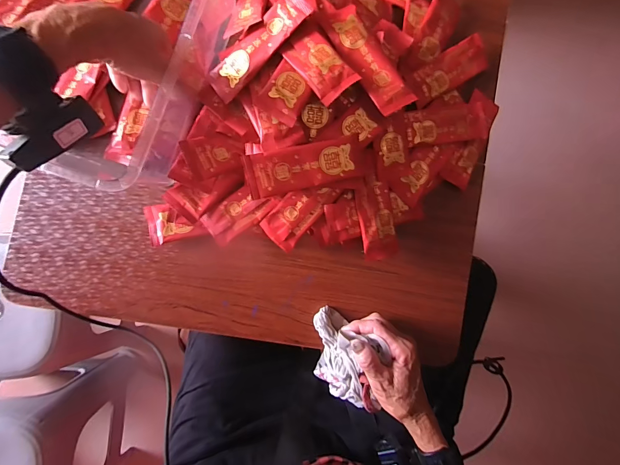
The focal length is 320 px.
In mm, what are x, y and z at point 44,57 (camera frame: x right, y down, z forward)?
(-176, -116, 220)

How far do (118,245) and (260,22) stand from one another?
0.311 metres

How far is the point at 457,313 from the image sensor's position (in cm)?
43.4

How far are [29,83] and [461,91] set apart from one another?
457mm

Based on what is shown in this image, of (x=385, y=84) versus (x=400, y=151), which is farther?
(x=400, y=151)

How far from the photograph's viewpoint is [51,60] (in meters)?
0.227

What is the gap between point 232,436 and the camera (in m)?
0.406

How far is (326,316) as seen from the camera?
0.413 metres

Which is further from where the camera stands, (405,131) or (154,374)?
(154,374)

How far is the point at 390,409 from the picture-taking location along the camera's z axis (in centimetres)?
36.3

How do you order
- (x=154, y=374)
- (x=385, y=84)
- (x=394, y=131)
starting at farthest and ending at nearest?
1. (x=154, y=374)
2. (x=394, y=131)
3. (x=385, y=84)

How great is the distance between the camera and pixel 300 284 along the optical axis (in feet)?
1.397

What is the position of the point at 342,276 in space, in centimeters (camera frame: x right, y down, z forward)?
(4.4, 5.8, 42.9)

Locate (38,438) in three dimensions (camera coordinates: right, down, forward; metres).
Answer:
(-0.501, 0.381, 0.636)

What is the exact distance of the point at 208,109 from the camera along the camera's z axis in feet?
1.247

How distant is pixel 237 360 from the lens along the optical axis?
46.7cm

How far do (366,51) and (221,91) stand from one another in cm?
16.9

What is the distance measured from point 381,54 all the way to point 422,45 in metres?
0.100

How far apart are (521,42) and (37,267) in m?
2.220

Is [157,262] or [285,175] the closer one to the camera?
[285,175]

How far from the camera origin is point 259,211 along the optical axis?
400mm

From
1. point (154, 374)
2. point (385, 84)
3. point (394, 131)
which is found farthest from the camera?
point (154, 374)

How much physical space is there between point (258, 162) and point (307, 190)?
0.208 feet
